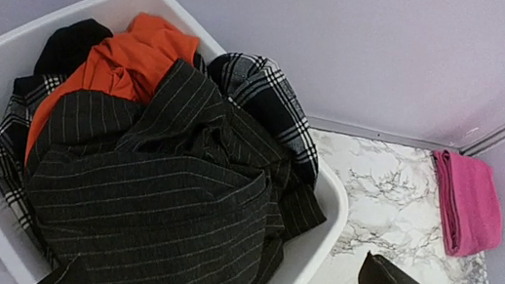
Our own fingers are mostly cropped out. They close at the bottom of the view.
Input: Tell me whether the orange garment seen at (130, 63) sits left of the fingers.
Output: Yes
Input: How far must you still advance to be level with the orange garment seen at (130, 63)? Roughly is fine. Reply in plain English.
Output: Only counting the approach direction, the orange garment seen at (130, 63) is forward of the fingertip plane by 24 cm.
